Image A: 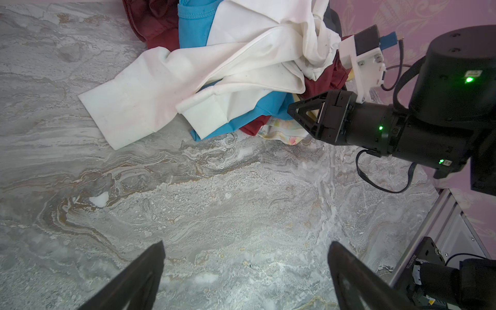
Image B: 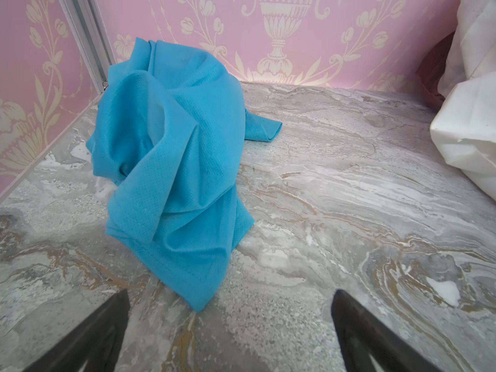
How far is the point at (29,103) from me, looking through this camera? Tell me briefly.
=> Around 257 mm.
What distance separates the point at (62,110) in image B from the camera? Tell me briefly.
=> About 309 mm.
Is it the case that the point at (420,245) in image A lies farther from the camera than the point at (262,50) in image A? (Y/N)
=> Y
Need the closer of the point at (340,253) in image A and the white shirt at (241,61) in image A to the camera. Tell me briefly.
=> The point at (340,253) in image A is closest.
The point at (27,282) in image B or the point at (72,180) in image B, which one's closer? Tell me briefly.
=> the point at (27,282) in image B
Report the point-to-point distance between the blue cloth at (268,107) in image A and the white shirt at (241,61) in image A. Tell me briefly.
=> I'd say 80 mm.
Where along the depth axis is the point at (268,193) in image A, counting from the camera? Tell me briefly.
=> 323 mm, roughly.
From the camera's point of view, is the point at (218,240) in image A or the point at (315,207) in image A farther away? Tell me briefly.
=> The point at (315,207) in image A, it's more distant.
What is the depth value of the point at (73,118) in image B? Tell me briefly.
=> Close to 333 mm.
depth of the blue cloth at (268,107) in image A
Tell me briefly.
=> Roughly 298 mm from the viewpoint.
